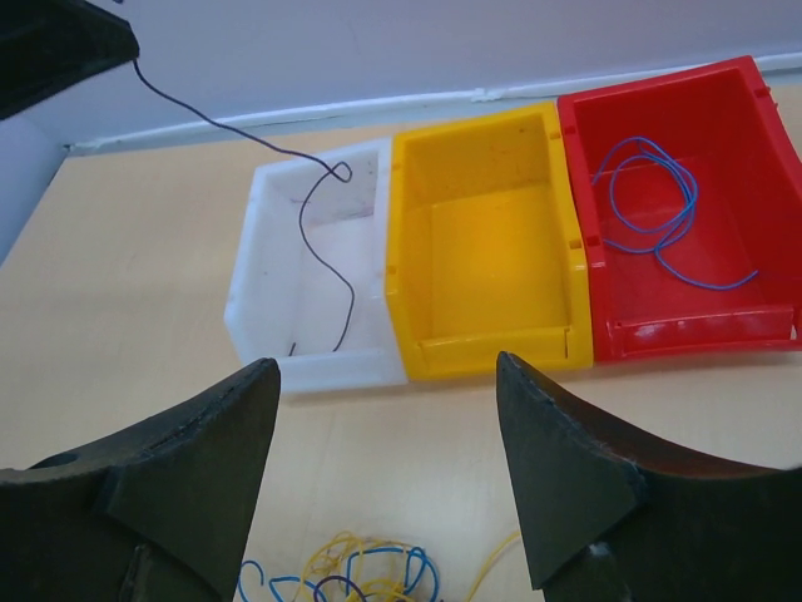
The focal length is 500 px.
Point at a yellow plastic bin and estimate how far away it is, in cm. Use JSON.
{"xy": [485, 279], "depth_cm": 37.9}
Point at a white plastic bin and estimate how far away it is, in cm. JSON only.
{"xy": [288, 301], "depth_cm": 41.5}
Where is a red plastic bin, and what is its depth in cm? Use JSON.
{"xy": [714, 118], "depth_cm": 33.6}
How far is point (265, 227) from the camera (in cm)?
39.9
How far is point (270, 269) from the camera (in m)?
0.40
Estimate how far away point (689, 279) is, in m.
0.33
